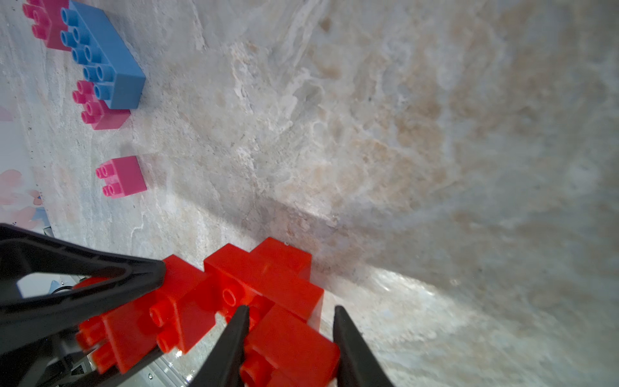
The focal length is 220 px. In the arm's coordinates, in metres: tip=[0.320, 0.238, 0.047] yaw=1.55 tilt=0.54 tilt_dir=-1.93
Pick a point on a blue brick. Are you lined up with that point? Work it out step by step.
Blue brick: at (100, 51)
Spot straight below the gripper: (298, 317)
Offset right in the picture ≈ -0.163 m
Offset up in the picture ≈ 0.120 m
Picture right, in the arm's axes = (cos(yaw), sin(yaw)) = (cos(1.55), sin(1.55)) = (0.021, 1.000)
Picture up, in the arm's axes = (-sin(yaw), cos(yaw)) = (-1.000, 0.021)
Move = offset right × picture right + offset up × picture up = -0.163 × (0.021, 1.000) + 0.120 × (-1.000, 0.021) = (-0.123, -0.160) m
Goal = tip + move = (0.320, 0.238) + (-0.123, -0.160) = (0.197, 0.078) m
Length of the move = √((-0.123)² + (-0.160)²) = 0.202 m
Lined up (within 0.02 m)? 0.202 ≥ 0.02, so no
